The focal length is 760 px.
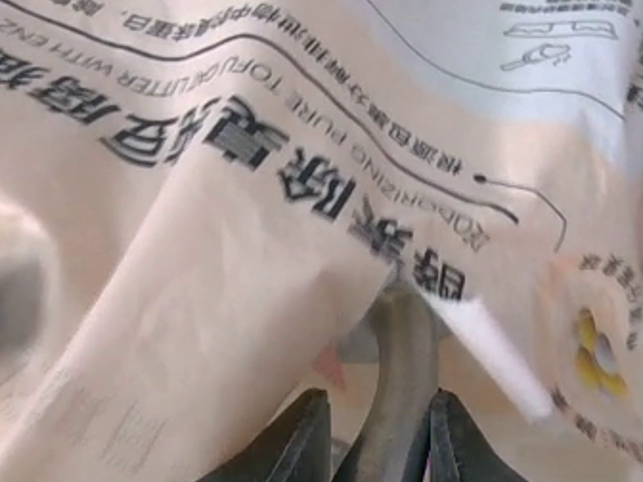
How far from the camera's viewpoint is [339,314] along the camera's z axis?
123 mm

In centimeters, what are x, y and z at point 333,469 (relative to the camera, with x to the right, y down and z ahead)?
(0.2, 3.9, 12.6)

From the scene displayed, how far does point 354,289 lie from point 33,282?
0.157 feet

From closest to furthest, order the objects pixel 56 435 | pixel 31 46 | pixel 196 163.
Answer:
1. pixel 56 435
2. pixel 196 163
3. pixel 31 46

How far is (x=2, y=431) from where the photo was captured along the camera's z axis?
10.0cm

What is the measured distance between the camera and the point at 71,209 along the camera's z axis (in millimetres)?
116

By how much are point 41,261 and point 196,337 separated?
24mm

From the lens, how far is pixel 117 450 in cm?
10.1

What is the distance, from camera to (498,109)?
16.4 cm

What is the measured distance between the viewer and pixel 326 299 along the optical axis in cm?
11.9

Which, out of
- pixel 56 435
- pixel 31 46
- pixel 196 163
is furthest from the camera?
pixel 31 46

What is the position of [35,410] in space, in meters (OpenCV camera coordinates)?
(-0.036, 0.022, 0.099)

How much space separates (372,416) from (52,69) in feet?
0.266

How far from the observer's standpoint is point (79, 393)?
0.101 m

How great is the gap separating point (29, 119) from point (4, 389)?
45 mm

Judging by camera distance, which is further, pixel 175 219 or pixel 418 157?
pixel 418 157

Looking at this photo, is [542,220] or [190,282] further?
[542,220]

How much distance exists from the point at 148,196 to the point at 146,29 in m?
0.042

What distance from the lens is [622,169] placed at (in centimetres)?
16.2

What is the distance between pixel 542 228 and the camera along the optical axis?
0.150m

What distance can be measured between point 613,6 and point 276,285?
114 mm

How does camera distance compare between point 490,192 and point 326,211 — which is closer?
point 326,211

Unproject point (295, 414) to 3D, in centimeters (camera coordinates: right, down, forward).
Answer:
(-0.4, 2.8, 12.2)
